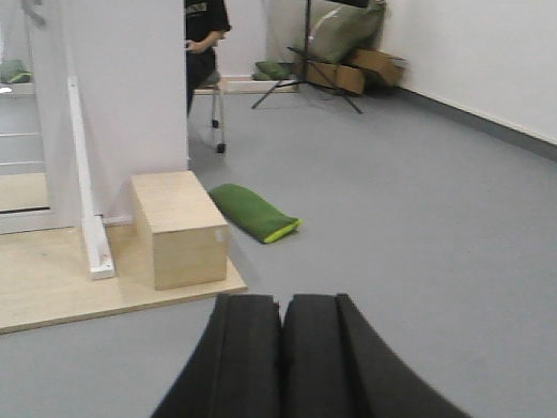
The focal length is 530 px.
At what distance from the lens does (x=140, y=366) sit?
1.427 m

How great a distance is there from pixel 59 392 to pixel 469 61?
11.429 feet

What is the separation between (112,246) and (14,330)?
19.71 inches

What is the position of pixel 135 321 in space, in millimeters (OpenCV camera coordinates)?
(-429, 337, 1598)

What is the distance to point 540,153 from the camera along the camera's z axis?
10.956ft

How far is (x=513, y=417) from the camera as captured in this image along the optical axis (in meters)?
1.363

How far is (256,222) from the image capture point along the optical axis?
7.046ft

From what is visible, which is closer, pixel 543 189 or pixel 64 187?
pixel 64 187

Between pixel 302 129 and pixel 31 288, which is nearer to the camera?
pixel 31 288

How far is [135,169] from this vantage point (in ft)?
6.795

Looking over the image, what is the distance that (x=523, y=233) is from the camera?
2.319 m

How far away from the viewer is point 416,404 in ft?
0.288

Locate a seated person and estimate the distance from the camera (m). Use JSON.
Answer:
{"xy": [202, 17], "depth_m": 2.941}

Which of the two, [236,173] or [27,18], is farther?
[236,173]

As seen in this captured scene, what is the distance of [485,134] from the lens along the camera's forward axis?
146.28 inches

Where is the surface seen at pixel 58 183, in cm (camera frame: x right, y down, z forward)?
(-82.5, -9.7, 198.6)

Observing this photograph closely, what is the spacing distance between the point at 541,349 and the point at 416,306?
38.3 centimetres

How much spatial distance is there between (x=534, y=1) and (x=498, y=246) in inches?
74.38
